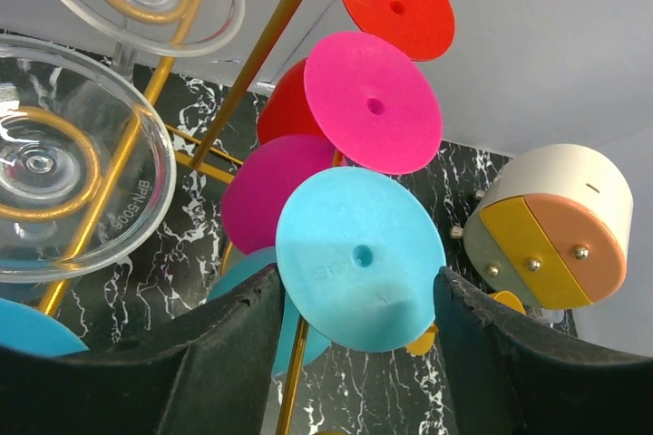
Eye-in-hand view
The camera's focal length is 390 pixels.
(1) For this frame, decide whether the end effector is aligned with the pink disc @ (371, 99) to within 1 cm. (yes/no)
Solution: No
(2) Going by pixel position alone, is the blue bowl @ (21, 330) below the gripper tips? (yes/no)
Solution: Yes
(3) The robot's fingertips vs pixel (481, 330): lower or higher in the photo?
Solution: Higher
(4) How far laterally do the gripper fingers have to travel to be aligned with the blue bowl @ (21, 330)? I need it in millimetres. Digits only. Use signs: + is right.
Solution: -80
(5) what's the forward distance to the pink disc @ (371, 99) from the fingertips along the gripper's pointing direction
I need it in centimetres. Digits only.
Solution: 8.0
